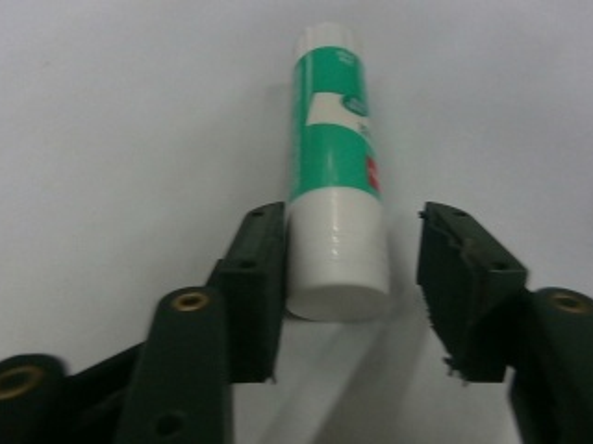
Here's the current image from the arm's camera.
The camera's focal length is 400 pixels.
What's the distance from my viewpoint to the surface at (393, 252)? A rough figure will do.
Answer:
12 cm
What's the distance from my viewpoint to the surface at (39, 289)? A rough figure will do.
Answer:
11 cm
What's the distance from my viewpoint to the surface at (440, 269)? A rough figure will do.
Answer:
8 cm
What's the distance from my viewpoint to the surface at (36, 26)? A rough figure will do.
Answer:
17 cm
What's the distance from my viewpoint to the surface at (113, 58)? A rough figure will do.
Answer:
16 cm
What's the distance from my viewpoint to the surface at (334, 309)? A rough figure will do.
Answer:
10 cm
